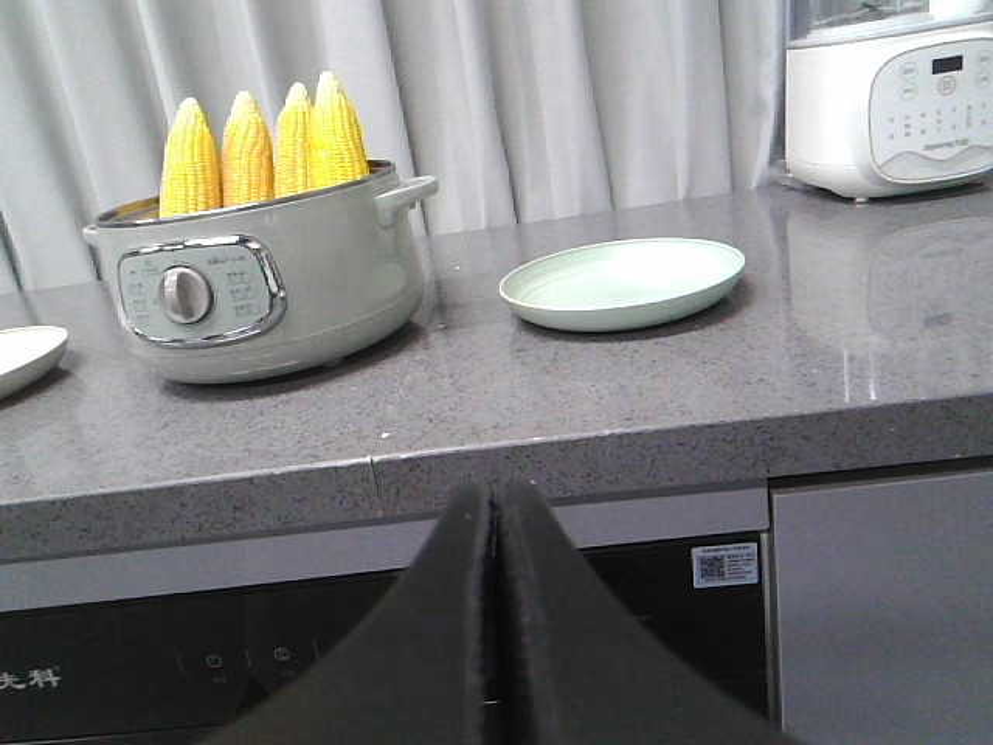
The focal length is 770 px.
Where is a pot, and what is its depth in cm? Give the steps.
Location: (270, 287)
Endpoints: (115, 302), (415, 253)
Apparent size = √((415 − 115)² + (302 − 253)²) = 304 px
Physical size ≈ 22.6 cm
Depth = focal length × physical size / apparent size = 770 × 22.6 / 304 = 57.2 cm
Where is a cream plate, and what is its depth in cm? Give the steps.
Location: (640, 283)
Endpoints: (503, 297), (740, 273)
Apparent size = √((740 − 503)² + (297 − 273)²) = 238 px
Physical size ≈ 18.8 cm
Depth = focal length × physical size / apparent size = 770 × 18.8 / 238 = 60.8 cm
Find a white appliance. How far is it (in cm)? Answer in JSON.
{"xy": [888, 78], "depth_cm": 75.1}
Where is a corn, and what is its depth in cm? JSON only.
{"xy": [191, 169], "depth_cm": 65.6}
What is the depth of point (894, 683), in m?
0.497
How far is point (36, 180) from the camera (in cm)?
105.1
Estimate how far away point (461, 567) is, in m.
0.089
